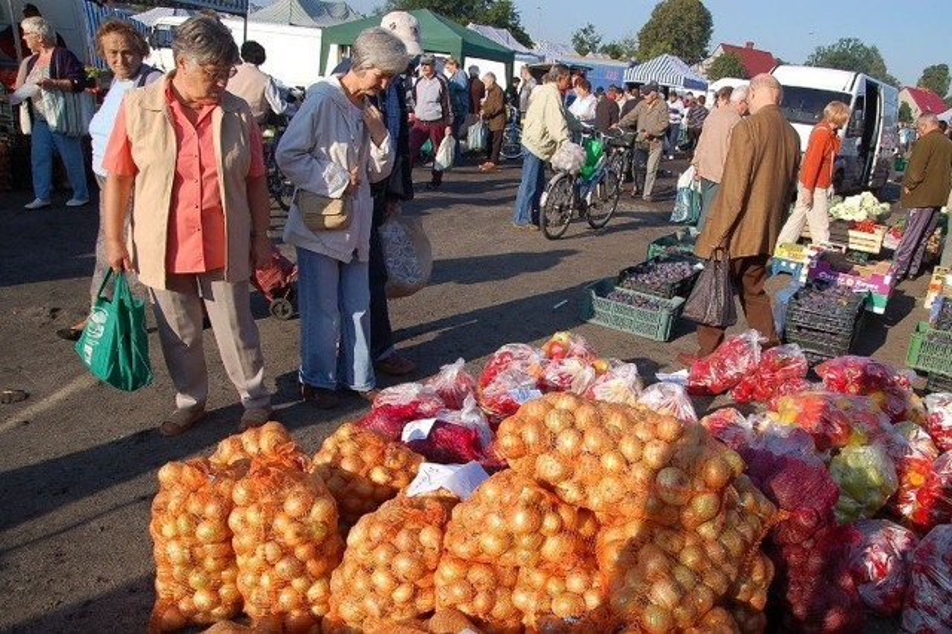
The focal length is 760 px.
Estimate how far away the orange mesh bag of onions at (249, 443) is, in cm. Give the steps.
Edge pixels: (209, 457), (295, 442)
Physical size ≈ 35.0 cm
Size in pixels = sqrt((295 - 209)^2 + (457 - 442)^2) = 87 px
Distance from the camera = focal length * physical size / size in pixels = 760 * 35.0 / 87 = 305.7 cm
